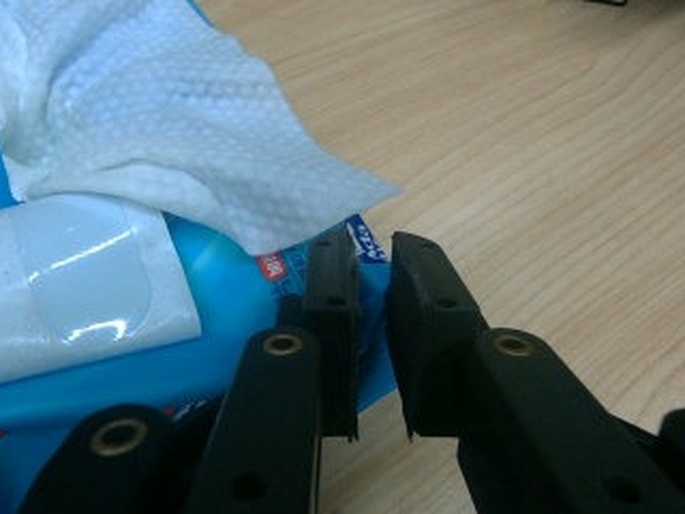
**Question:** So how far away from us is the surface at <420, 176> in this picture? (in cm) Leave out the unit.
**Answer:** 19.3

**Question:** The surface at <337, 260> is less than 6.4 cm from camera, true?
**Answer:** no

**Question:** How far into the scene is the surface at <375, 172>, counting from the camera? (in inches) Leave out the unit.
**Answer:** 7.7

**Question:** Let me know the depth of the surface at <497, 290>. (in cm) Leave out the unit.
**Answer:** 16.6

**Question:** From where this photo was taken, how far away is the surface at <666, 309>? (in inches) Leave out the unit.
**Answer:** 6.3

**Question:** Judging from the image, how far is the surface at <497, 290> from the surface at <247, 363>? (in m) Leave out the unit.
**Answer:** 0.120

